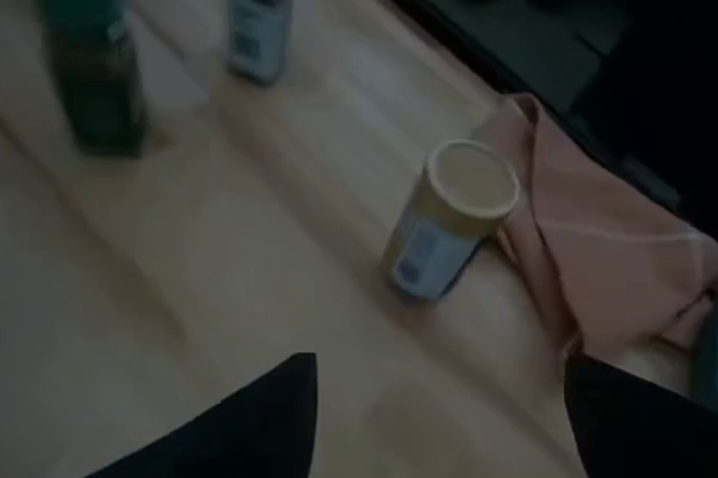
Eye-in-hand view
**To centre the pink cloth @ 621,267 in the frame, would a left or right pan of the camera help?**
right

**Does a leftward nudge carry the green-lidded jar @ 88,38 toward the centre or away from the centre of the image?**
away from the centre

